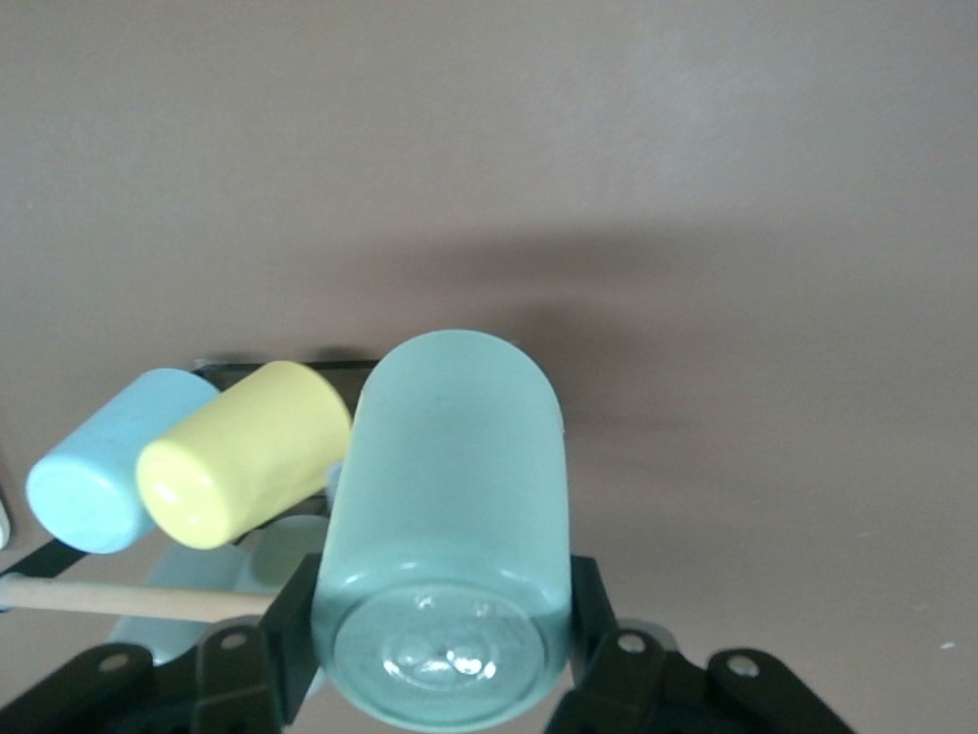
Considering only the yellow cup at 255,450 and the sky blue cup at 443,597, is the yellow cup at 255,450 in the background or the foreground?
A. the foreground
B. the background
B.
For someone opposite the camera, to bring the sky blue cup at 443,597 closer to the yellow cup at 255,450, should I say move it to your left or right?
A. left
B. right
B.
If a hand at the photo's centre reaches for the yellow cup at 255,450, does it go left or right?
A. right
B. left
B.
